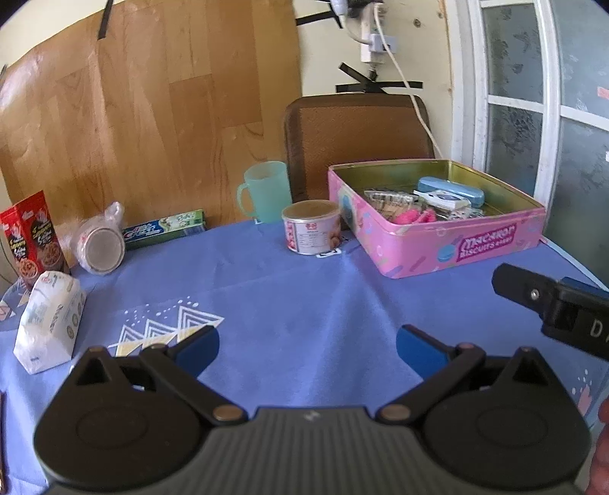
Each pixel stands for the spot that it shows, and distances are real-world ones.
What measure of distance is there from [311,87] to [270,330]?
49.0 cm

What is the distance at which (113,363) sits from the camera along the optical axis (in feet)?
0.231

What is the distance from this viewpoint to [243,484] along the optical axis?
37mm

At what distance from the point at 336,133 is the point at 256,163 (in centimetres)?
17.7

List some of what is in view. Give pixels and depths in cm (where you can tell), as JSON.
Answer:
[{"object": "red box", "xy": [32, 237]}, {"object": "tin", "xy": [456, 247], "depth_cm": 32.1}]

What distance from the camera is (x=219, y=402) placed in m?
0.063

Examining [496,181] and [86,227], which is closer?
[86,227]

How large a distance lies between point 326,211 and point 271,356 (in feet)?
0.735

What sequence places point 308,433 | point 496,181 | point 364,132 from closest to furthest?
point 308,433 < point 496,181 < point 364,132

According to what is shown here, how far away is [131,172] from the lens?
0.485 metres

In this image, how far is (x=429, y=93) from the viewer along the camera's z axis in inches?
22.72

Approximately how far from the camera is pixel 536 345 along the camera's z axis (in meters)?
0.215

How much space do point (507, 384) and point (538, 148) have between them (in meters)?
0.643

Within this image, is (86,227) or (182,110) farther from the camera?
(182,110)

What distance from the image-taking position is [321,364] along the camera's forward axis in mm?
237

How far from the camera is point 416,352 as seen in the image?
117 mm

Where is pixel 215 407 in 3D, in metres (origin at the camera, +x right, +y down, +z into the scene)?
(-0.024, 0.035, 0.061)

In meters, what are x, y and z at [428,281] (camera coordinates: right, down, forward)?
(0.139, 0.023, 0.321)
